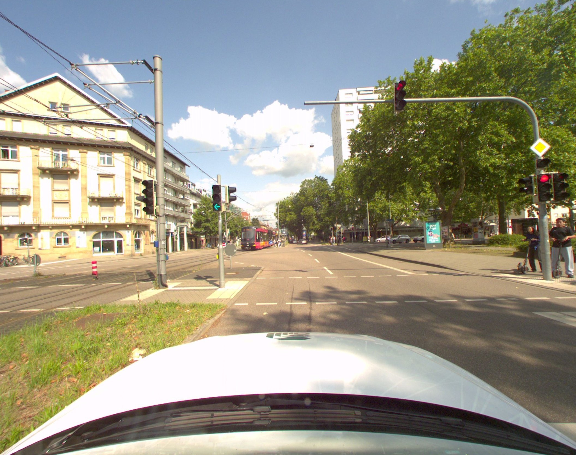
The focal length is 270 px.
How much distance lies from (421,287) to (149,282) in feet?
30.5

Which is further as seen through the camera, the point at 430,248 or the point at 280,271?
the point at 430,248

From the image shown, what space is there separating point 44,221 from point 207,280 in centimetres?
3660

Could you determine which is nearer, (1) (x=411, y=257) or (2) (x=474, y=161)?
(1) (x=411, y=257)

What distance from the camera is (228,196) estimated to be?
831 cm

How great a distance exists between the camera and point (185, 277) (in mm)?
10648

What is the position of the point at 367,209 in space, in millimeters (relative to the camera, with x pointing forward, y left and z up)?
(56188, -16566, 3831)

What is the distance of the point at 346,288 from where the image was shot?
308 inches

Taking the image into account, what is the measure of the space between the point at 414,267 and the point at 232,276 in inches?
329

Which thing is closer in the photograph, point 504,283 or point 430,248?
point 504,283

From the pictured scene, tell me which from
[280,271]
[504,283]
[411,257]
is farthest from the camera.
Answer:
[411,257]

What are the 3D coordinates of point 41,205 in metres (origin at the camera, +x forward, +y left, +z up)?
(33.43, 31.46, 2.72)

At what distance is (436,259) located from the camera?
15.0 m

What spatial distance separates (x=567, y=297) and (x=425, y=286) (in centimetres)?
287

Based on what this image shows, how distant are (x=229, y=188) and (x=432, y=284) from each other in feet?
22.5

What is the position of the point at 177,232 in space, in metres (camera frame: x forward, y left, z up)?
(54.02, 22.69, -1.13)

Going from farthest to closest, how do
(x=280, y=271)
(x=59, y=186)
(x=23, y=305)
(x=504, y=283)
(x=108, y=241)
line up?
(x=108, y=241)
(x=59, y=186)
(x=280, y=271)
(x=504, y=283)
(x=23, y=305)

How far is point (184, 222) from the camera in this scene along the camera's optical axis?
58010mm

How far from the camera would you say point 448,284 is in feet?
26.5

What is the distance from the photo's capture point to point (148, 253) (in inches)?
1640

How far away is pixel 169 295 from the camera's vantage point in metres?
7.24

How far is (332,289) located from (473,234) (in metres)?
28.2

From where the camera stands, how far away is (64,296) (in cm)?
787
